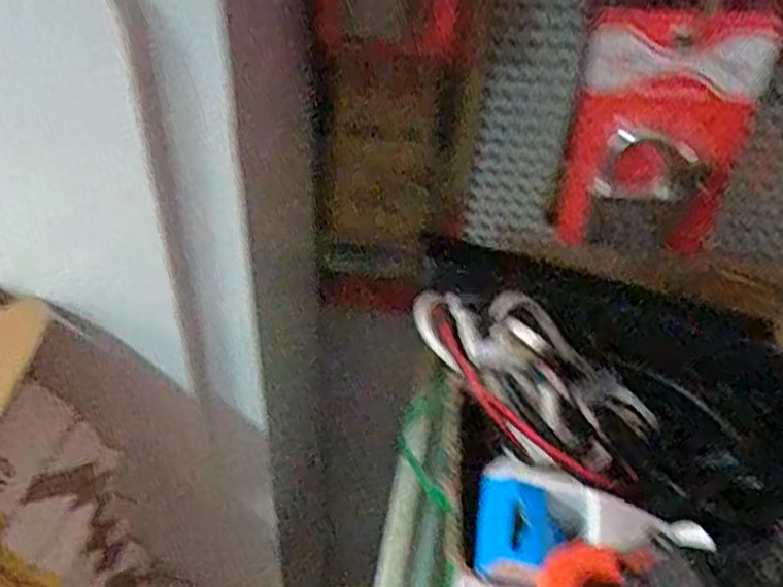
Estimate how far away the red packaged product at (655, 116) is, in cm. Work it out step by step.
Edges: (730, 11), (678, 254)
Actual span ~ 14.1 cm
Span in pixels = sqrt((730 - 678)**2 + (254 - 11)**2) = 249 px
Focal length ~ 760 px
Distance from the camera = focal length * actual span / span in pixels = 760 * 14.1 / 249 = 43.0 cm
